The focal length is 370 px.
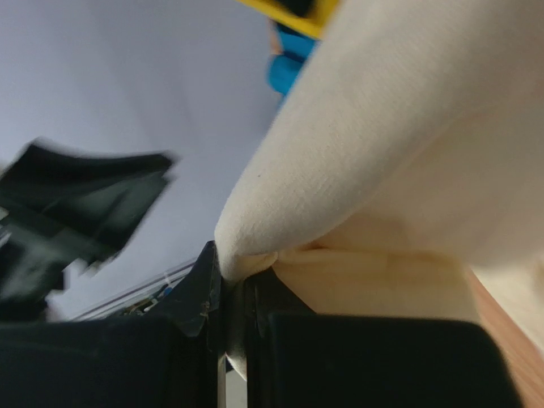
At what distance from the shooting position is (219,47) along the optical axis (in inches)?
23.93

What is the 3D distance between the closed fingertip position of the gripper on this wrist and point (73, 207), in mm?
174

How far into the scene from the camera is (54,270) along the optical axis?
30.5 cm

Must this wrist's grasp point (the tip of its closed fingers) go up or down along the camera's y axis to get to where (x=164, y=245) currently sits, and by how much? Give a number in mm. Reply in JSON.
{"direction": "down", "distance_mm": 83}

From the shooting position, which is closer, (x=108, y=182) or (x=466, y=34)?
(x=466, y=34)

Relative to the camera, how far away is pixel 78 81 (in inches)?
21.06

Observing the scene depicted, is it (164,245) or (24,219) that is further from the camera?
(164,245)

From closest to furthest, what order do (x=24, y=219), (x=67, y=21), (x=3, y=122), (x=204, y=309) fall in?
(x=204, y=309)
(x=24, y=219)
(x=67, y=21)
(x=3, y=122)

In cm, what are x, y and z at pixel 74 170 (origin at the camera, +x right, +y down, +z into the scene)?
(-15.7, -2.7, 27.7)

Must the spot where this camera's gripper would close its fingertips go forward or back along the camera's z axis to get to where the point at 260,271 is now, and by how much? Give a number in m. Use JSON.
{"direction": "back", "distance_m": 0.044}

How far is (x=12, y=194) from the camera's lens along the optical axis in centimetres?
23.9

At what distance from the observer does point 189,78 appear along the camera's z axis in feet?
2.034

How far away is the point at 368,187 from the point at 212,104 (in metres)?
0.620

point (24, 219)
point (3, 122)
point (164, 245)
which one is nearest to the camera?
point (24, 219)

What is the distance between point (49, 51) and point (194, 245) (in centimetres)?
55.1

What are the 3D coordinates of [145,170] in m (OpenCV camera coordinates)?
(-0.097, -0.025, 0.273)

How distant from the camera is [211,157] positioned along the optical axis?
761 millimetres

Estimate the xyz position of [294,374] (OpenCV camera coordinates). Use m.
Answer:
(0.002, 0.015, 0.032)

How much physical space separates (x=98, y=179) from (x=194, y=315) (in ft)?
0.755

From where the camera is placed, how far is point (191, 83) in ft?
2.060

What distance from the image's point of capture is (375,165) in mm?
97

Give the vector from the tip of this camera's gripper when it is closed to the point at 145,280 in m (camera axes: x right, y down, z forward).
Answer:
(-0.315, 0.183, 0.774)

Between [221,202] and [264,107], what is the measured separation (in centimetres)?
25.2

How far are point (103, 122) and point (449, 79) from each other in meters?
0.613

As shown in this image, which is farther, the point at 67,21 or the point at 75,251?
the point at 67,21

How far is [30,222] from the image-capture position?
25.3 centimetres

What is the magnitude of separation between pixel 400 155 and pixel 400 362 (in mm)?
74
